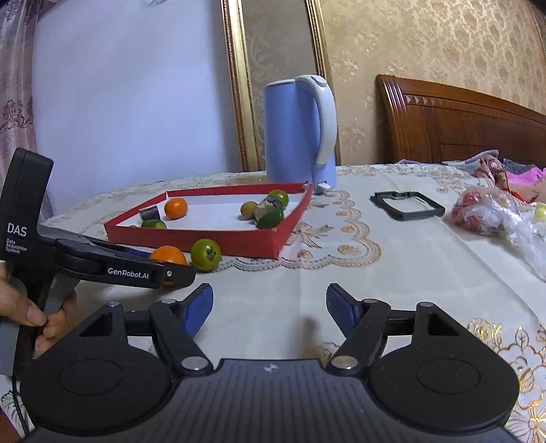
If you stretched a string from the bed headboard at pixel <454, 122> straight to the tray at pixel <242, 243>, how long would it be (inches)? About 49.6 inches
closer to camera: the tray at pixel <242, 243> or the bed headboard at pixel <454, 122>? The tray
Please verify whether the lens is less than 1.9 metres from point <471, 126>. Yep
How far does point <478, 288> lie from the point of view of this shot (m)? About 0.171 metres
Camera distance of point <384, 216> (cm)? About 34.6 centimetres
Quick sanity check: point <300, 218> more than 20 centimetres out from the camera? Yep
